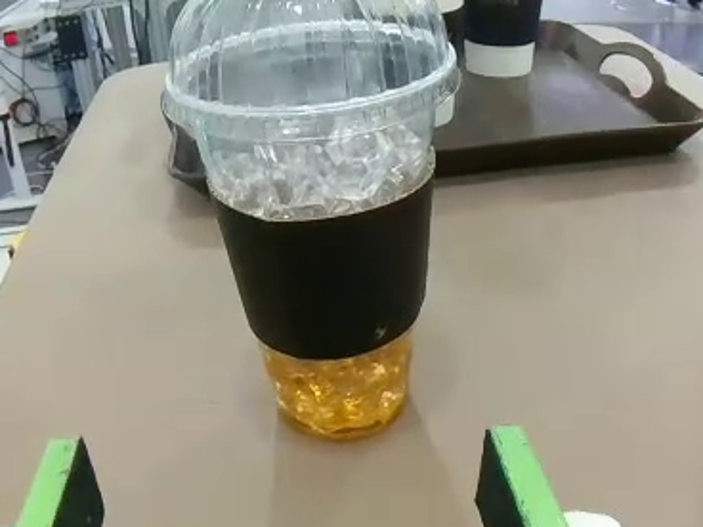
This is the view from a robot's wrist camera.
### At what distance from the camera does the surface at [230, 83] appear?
7.5 in.

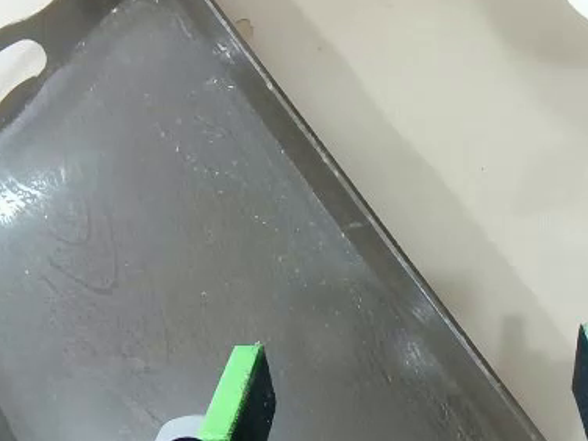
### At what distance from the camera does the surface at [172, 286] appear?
11.0 in.

